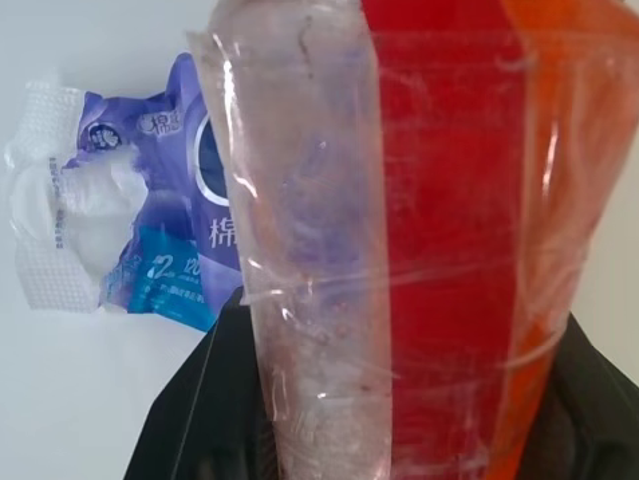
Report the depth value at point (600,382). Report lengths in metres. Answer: About 0.065 m
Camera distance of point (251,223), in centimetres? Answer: About 6.1 cm
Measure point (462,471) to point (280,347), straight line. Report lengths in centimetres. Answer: About 2.8 cm
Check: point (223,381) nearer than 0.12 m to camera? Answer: Yes
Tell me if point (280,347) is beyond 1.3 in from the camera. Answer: Yes
